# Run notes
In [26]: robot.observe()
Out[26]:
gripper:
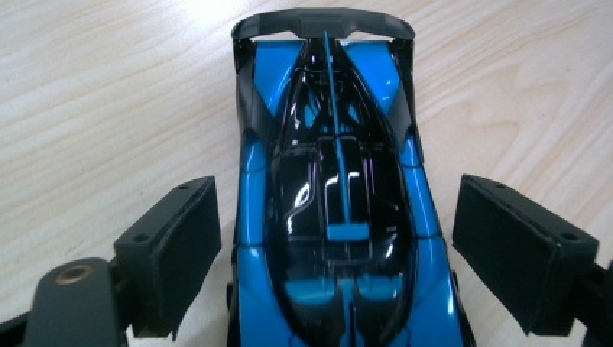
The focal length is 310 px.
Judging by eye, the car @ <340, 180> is 8.3 centimetres from the camera.
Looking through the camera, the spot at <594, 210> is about 13.1 centimetres away.
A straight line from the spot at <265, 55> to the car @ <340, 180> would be 4.5 centimetres long.
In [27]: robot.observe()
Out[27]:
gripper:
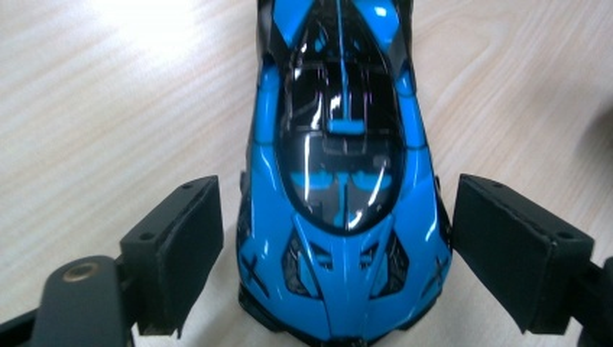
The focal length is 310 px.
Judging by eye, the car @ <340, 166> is 10.2 centimetres from the camera.
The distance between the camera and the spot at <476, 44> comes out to 17.1 centimetres.
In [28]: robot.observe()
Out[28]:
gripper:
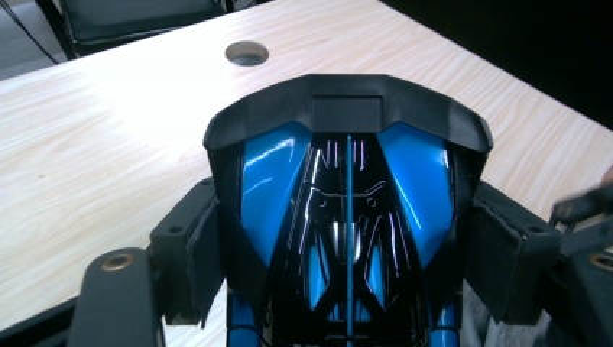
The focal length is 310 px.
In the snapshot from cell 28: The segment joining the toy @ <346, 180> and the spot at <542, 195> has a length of 29.1 centimetres.
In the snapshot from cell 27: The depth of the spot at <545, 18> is 18.4 centimetres.
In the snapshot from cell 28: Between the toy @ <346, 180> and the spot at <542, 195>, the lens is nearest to the toy @ <346, 180>.
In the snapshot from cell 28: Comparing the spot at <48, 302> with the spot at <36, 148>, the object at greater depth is the spot at <36, 148>.
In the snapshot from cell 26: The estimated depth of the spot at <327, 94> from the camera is 9.1 centimetres.
